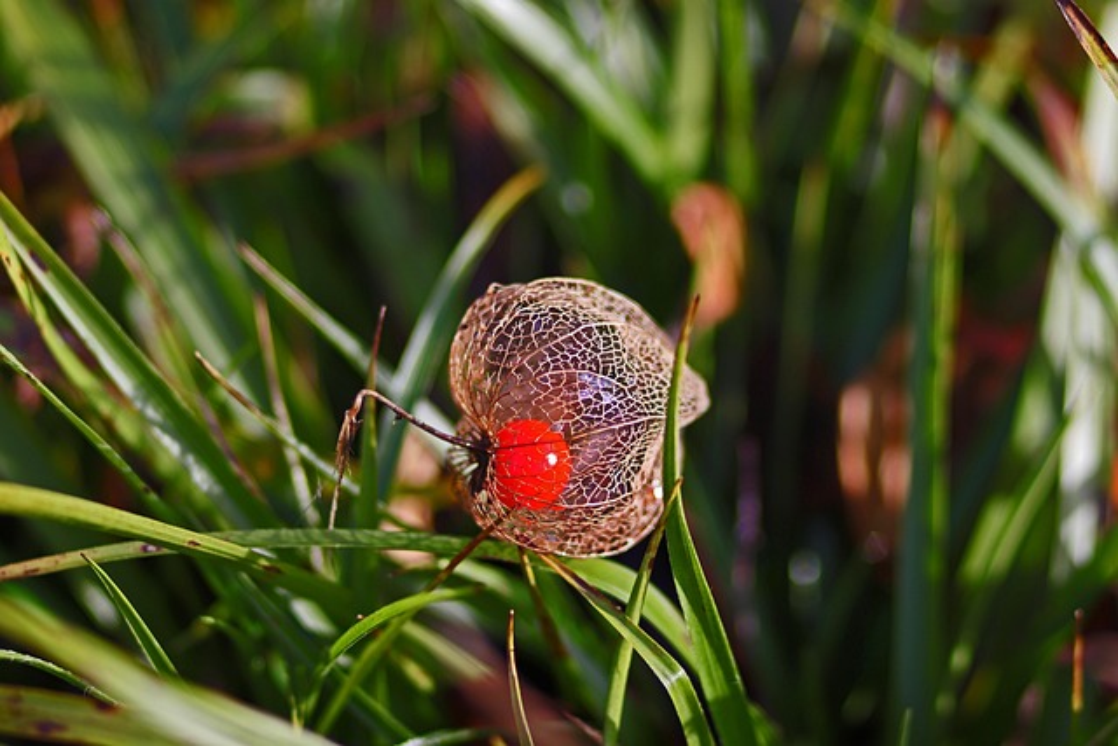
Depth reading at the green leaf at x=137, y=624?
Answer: The green leaf at x=137, y=624 sits about 0.245 m away.
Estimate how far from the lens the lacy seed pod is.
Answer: 0.241 m.
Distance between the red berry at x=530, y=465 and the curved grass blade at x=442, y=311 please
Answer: Roughly 0.062 m.
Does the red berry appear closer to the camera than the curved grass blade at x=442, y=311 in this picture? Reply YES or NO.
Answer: YES
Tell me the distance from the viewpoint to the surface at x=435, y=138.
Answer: I'd estimate 0.392 m.
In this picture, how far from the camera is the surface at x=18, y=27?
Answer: It's 0.349 m away.
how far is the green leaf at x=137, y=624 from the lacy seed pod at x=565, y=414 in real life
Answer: Approximately 0.067 m.
